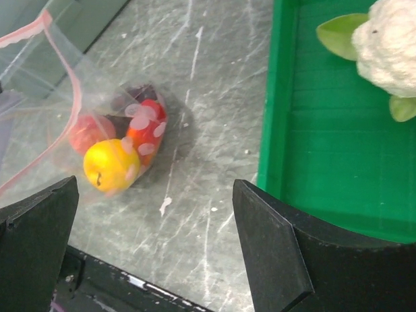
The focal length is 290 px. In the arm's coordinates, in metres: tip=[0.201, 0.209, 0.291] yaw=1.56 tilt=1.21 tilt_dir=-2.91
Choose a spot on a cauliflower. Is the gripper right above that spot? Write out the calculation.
Cauliflower: at (408, 42)
Going straight down, the gripper lands at: (280, 212)
Gap right in the image ≈ 0.148 m
Gap up in the image ≈ 0.148 m
Image right, in the arm's axes = (cos(yaw), sin(yaw)) = (cos(1.56), sin(1.56)) = (0.011, 1.000)
Image up, in the arm's axes = (-sin(yaw), cos(yaw)) = (-1.000, 0.011)
Move = gap right · image right + gap up · image up = 0.148 · (0.011, 1.000) + 0.148 · (-1.000, 0.011) = (-0.146, 0.150) m
Target = tip + move = (0.201, 0.209) + (-0.146, 0.150) = (0.055, 0.359) m
Distance to move = √((-0.146)² + 0.150²) = 0.209 m
Lined up (within 0.02 m)? 0.209 ≥ 0.02, so no
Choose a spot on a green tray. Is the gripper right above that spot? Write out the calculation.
Green tray: at (347, 157)
Going straight down, the gripper lands at: (280, 212)
Gap right in the image ≈ 0.083 m
Gap up in the image ≈ 0.062 m
Image right, in the arm's axes = (cos(yaw), sin(yaw)) = (cos(1.56), sin(1.56)) = (0.011, 1.000)
Image up, in the arm's axes = (-sin(yaw), cos(yaw)) = (-1.000, 0.011)
Move = gap right · image right + gap up · image up = 0.083 · (0.011, 1.000) + 0.062 · (-1.000, 0.011) = (-0.061, 0.084) m
Target = tip + move = (0.201, 0.209) + (-0.061, 0.084) = (0.140, 0.293) m
Distance to move = √((-0.061)² + 0.084²) = 0.104 m
Lined up (within 0.02 m)? 0.104 ≥ 0.02, so no
